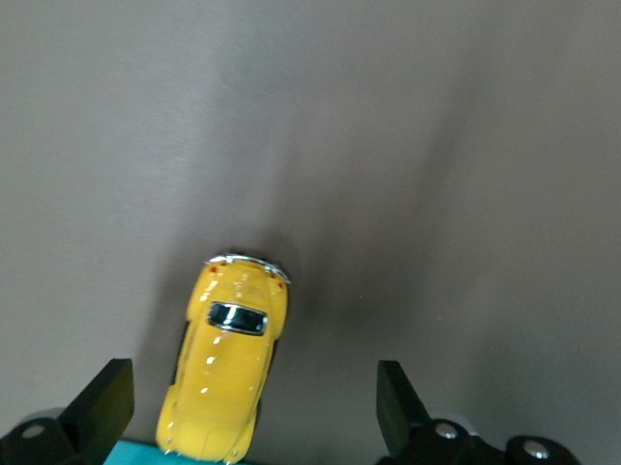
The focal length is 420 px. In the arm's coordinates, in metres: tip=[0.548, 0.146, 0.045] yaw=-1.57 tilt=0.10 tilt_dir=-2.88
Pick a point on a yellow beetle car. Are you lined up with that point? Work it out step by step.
Yellow beetle car: at (238, 302)
Where the gripper would land: (257, 365)
Error right in the picture ≈ -0.007 m
Error up in the picture ≈ 0.025 m
Picture right, in the arm's axes = (cos(yaw), sin(yaw)) = (cos(-1.57), sin(-1.57)) = (0.001, -1.000)
Picture up, in the arm's axes = (-sin(yaw), cos(yaw)) = (1.000, 0.001)
Move = error right × picture right + error up × picture up = -0.007 × (0.001, -1.000) + 0.025 × (1.000, 0.001) = (0.025, 0.007) m
Target = tip + move = (0.548, 0.146) + (0.025, 0.007) = (0.573, 0.153) m
Length of the move = √(0.025² + 0.007²) = 0.026 m
Lined up (within 0.02 m)? 0.026 ≥ 0.02, so no
